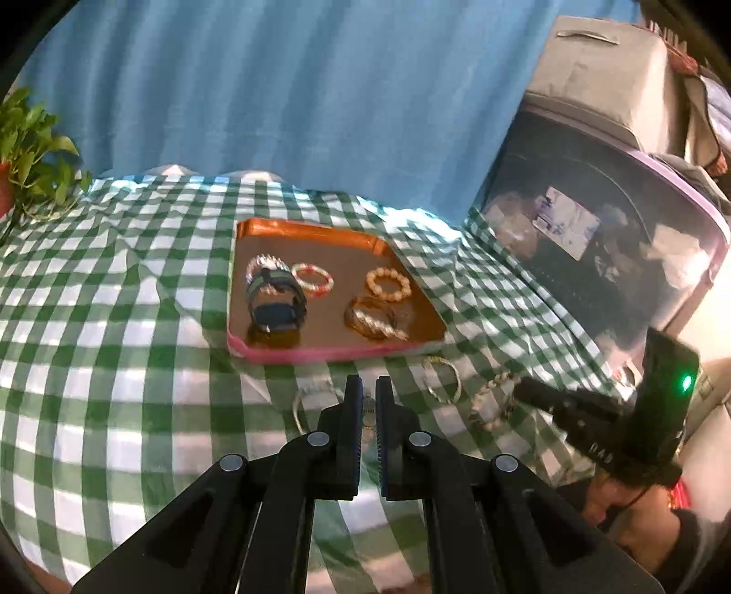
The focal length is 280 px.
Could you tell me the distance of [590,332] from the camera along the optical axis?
17.92 inches

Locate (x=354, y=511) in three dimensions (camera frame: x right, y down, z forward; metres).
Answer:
(-0.009, 0.147, 0.166)

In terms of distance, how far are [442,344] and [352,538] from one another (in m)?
0.232

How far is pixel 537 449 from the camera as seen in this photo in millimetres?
249

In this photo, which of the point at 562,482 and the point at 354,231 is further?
the point at 354,231

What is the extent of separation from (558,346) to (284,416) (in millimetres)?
495

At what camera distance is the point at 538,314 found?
0.529m

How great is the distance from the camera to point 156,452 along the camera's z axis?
14.1cm

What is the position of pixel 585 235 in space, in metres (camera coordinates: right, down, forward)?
(0.462, -0.155, 0.445)

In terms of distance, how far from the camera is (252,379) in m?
0.219

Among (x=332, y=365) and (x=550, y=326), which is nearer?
(x=332, y=365)

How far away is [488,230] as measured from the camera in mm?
692

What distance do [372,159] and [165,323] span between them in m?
0.495

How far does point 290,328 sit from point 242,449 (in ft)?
0.419

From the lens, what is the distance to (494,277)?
0.580 m

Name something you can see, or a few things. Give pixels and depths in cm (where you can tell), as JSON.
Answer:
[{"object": "tan bead bracelet", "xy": [389, 283]}, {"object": "green checked cloth", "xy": [114, 320]}, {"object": "dark smartwatch", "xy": [274, 305], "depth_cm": 27.6}, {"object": "pale bead bracelet", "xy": [311, 398]}, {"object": "copper tray", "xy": [315, 238], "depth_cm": 44.2}, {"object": "pink bead bracelet", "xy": [313, 278]}]

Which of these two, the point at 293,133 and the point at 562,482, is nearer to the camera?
the point at 562,482

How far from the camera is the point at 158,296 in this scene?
0.237 m
